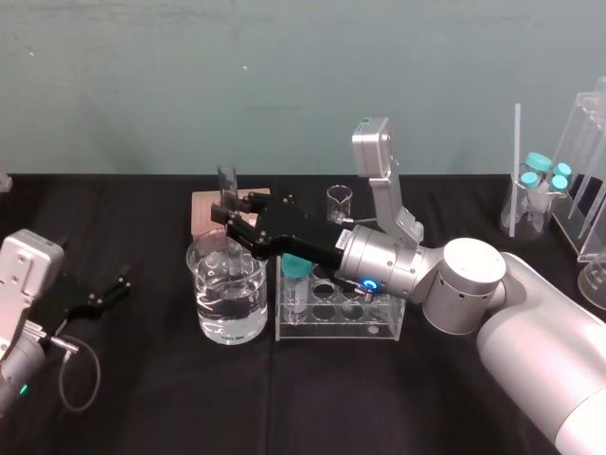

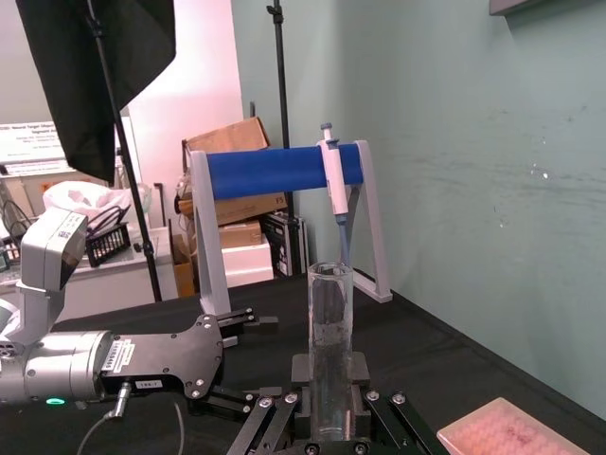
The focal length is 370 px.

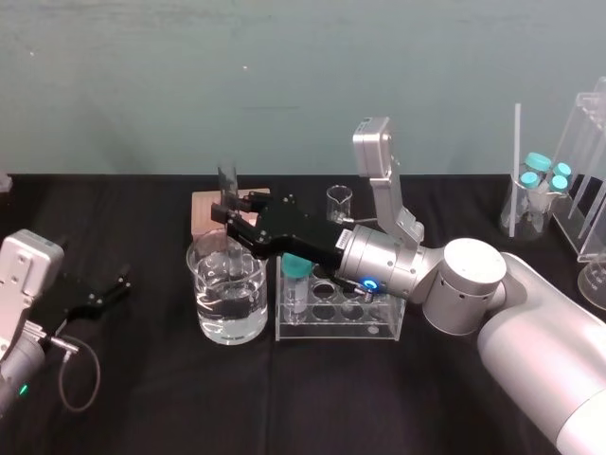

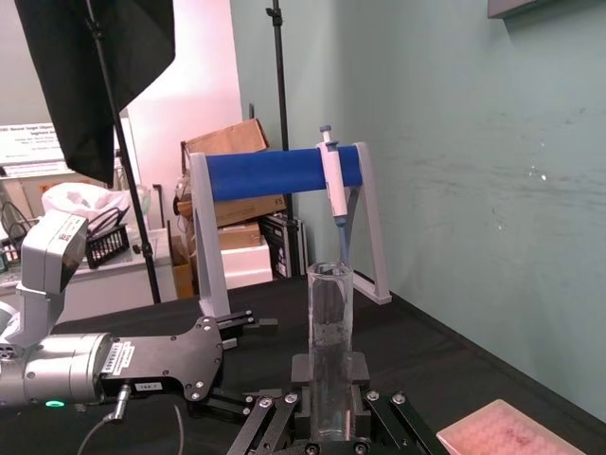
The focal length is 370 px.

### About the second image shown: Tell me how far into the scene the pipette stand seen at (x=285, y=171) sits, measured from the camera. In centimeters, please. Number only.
58.7

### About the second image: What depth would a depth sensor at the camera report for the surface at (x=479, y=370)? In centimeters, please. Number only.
45.7

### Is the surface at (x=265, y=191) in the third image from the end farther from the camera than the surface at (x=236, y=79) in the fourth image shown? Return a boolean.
False

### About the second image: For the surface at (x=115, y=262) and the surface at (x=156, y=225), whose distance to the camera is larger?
surface at (x=156, y=225)

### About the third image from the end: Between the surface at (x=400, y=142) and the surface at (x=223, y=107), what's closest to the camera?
surface at (x=400, y=142)

